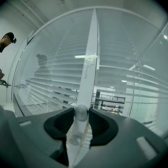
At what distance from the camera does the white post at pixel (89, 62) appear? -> 12.7 centimetres
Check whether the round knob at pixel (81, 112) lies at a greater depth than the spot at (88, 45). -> no
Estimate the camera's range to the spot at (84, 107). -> 11.0 centimetres
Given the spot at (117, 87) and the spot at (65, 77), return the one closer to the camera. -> the spot at (117, 87)
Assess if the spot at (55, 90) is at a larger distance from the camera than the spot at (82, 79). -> yes
